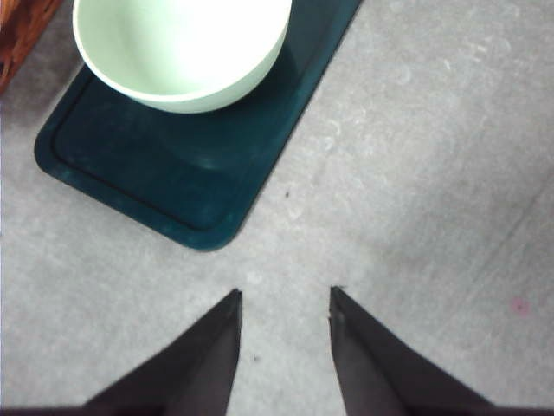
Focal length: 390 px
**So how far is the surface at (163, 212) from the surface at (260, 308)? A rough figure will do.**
9 cm.

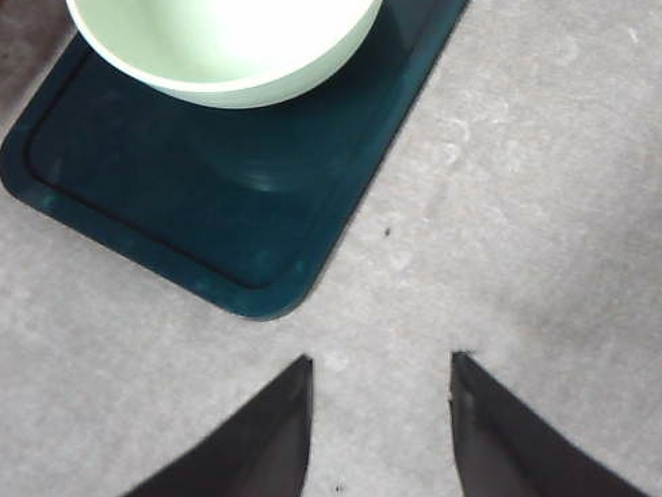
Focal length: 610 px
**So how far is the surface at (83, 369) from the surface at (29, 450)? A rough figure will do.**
4 cm.

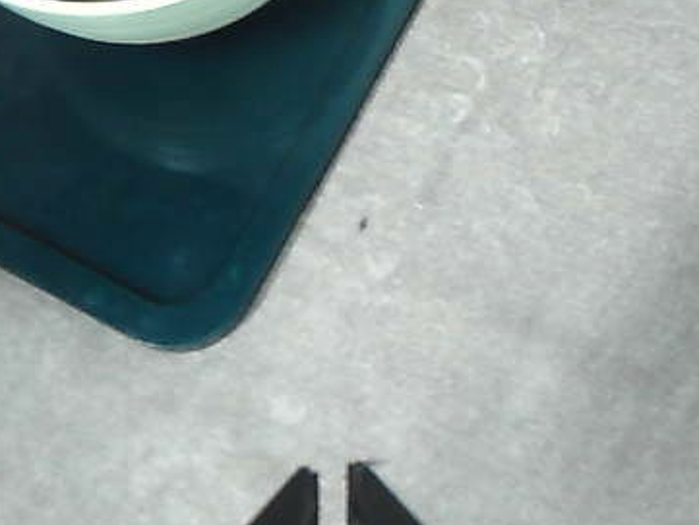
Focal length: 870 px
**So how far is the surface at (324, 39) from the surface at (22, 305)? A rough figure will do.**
12 cm.

